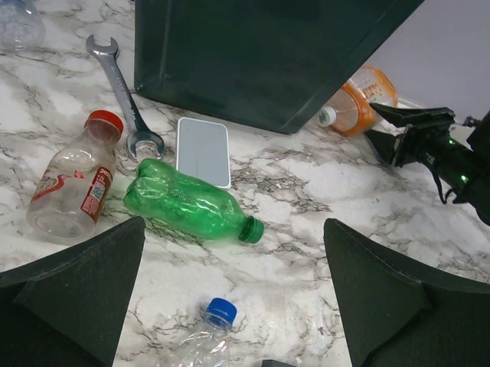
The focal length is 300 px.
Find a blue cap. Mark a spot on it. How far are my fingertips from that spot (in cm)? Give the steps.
Where the fingertips would meet: pixel (233, 225), depth ≈ 14.9 cm
Blue cap: pixel (220, 307), depth ≈ 30.0 cm
Ahead = object depth - fingertip depth = 30.0 - 14.9 = 15.1 cm
Right of the fingertips ≈ -2.1 cm
Down from the fingertips ≈ 10.2 cm
Straight-line distance = √(ahead² + right² + down²) = √(15.1² + (-2.1)² + 10.2²) = 18.3 cm
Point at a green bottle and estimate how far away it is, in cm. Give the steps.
Position in the image: (200, 209)
Opposite edges: (134, 180), (258, 238)
Span in the image = √((258 - 134)² + (238 - 180)²) = 137 px
Real span ≈ 15.5 cm
Distance = focal length × real span / span in the image = 300 × 15.5 / 137 = 33.9 cm
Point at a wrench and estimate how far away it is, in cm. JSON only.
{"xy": [104, 53], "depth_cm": 42.6}
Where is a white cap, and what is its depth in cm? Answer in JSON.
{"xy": [327, 116], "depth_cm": 49.4}
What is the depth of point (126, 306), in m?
0.13
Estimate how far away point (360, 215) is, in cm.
46.9
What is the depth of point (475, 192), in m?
0.39
